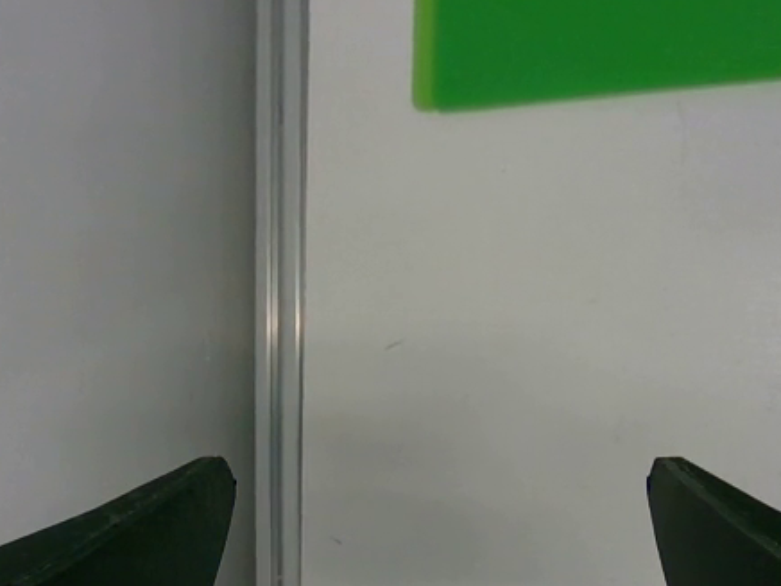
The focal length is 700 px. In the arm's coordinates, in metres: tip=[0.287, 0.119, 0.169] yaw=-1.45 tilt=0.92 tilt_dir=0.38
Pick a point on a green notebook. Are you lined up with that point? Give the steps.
Green notebook: at (514, 27)
Spot straight below the gripper: (580, 428)
Error right in the picture ≈ -0.026 m
Error up in the picture ≈ 0.181 m
Picture right, in the arm's axes = (cos(yaw), sin(yaw)) = (cos(-1.45), sin(-1.45)) = (0.121, -0.993)
Picture up, in the arm's axes = (-sin(yaw), cos(yaw)) = (0.993, 0.121)
Move = error right × picture right + error up × picture up = -0.026 × (0.121, -0.993) + 0.181 × (0.993, 0.121) = (0.177, 0.048) m
Target = tip + move = (0.287, 0.119) + (0.177, 0.048) = (0.464, 0.167) m
Distance to move = √(0.177² + 0.048²) = 0.183 m
Lined up (within 0.02 m)? 0.183 ≥ 0.02, so no
